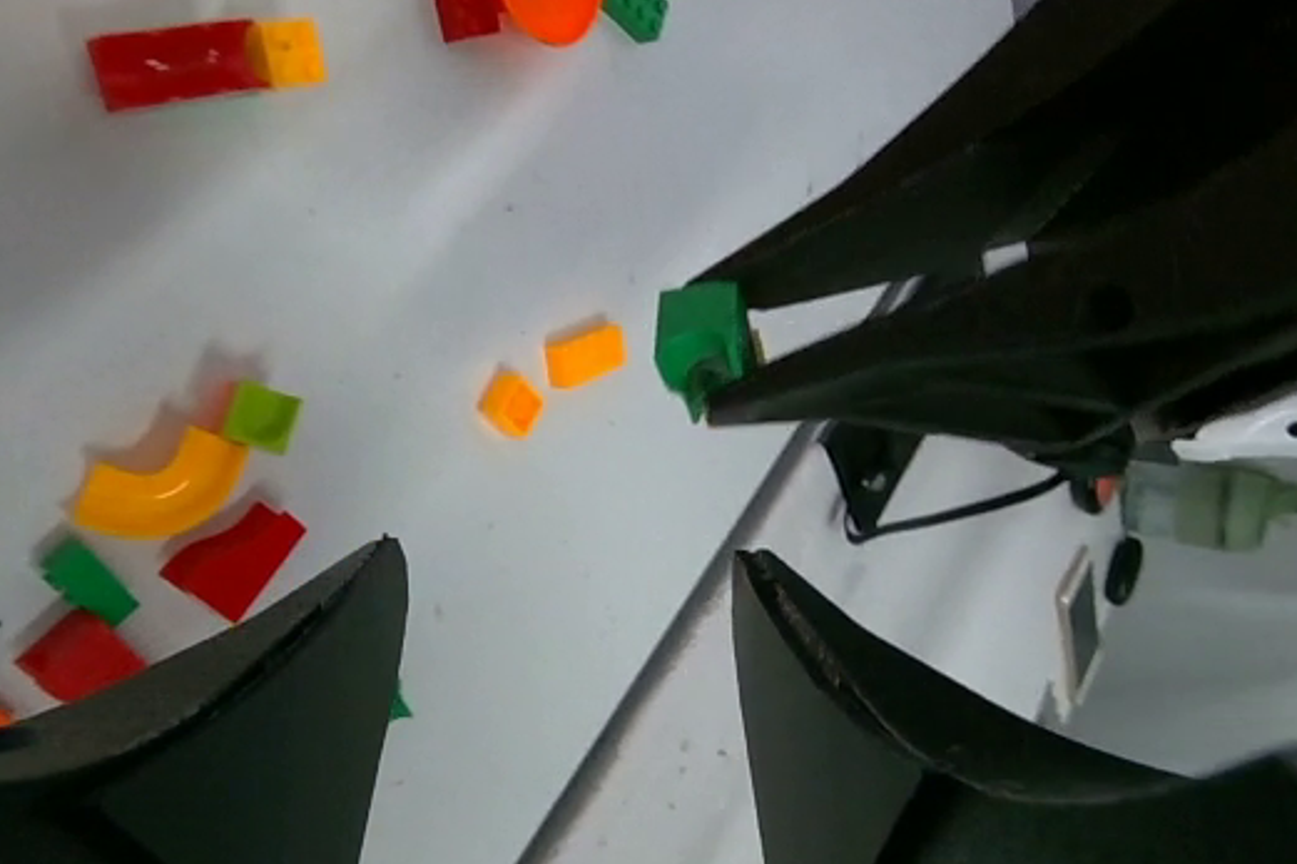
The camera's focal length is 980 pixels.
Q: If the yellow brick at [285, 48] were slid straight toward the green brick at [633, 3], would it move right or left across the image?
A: right
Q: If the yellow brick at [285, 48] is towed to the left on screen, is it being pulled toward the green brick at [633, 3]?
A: no
